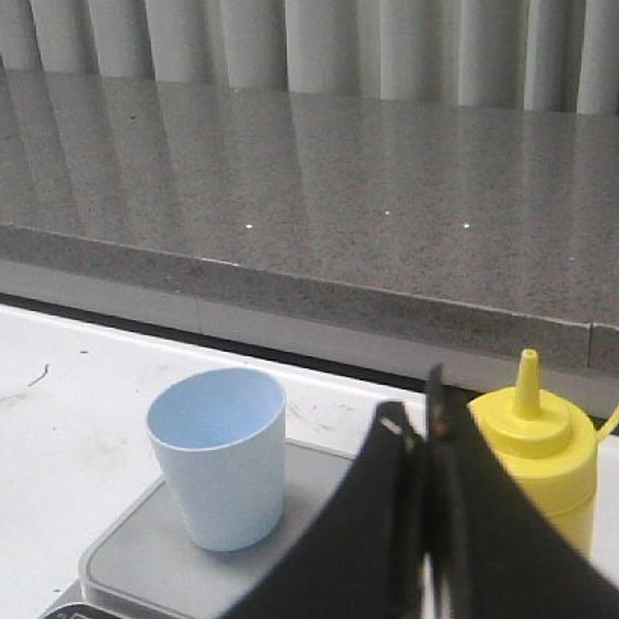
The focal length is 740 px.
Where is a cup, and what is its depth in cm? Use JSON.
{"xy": [218, 423], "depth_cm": 43.8}
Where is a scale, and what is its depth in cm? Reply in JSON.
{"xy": [147, 578], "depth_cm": 41.2}
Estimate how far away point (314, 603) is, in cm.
6.5
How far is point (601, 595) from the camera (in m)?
0.065
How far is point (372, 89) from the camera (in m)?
1.276
